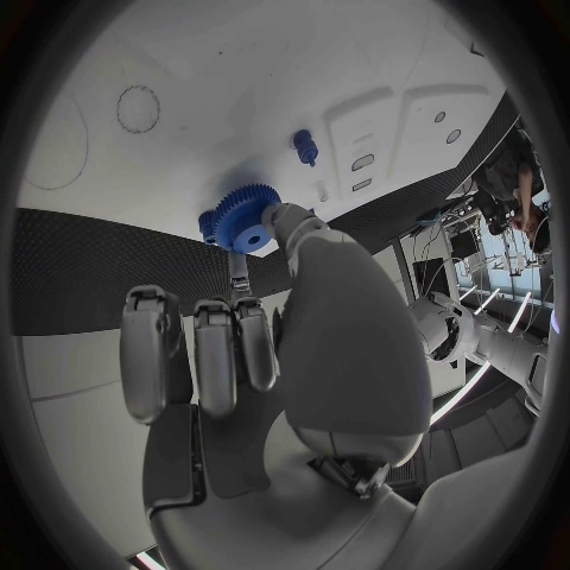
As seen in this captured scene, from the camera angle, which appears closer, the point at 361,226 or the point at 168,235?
the point at 168,235

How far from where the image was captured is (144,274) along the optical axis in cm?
20.2

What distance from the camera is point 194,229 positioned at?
0.505 feet

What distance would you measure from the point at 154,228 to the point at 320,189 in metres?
0.177

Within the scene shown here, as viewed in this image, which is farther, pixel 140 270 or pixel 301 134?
pixel 140 270

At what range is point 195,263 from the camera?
246 millimetres

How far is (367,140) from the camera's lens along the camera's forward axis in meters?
0.103

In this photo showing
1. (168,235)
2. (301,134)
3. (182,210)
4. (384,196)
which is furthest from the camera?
(384,196)

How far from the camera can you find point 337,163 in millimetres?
125

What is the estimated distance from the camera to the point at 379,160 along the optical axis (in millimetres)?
129

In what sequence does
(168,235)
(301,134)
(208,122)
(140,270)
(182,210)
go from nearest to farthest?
(208,122) → (301,134) → (182,210) → (168,235) → (140,270)

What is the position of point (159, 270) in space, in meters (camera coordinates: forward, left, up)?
(0.214, 0.196, 0.020)

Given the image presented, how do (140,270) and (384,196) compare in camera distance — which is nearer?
(140,270)

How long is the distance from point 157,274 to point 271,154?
241 millimetres

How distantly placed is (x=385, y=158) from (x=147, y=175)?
8.33 inches

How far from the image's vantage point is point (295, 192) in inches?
6.34

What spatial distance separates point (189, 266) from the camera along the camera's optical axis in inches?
9.78

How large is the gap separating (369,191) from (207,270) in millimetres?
296

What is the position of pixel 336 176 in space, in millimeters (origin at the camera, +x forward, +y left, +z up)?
(148, -58, 92)

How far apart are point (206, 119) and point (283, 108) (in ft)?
0.152

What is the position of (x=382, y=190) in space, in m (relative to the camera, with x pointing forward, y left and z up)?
(0.195, -0.152, 0.114)

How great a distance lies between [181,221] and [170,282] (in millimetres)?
194

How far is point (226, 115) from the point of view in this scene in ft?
0.227
